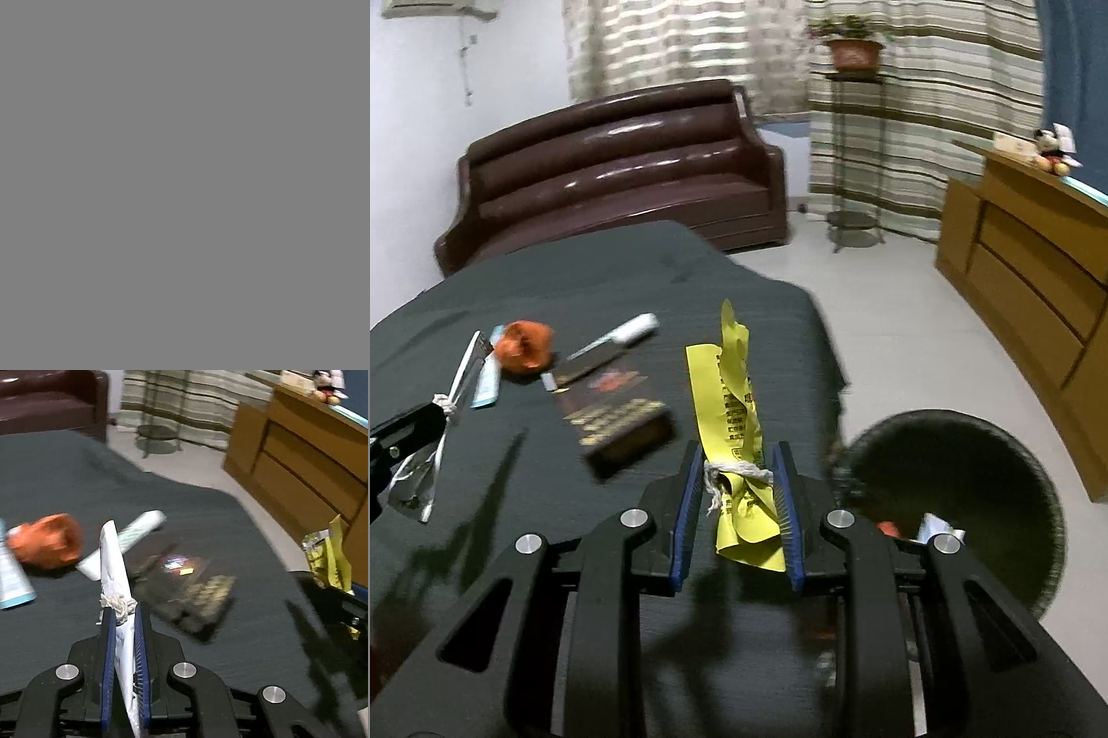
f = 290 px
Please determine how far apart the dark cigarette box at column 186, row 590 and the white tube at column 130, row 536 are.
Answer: ~7.7 cm.
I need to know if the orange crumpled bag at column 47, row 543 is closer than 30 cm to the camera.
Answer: Yes.
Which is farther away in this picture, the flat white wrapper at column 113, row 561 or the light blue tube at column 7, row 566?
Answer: The light blue tube.
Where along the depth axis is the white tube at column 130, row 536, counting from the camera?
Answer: ~24.5 cm.
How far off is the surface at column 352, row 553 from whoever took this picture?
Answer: ~104.2 cm.
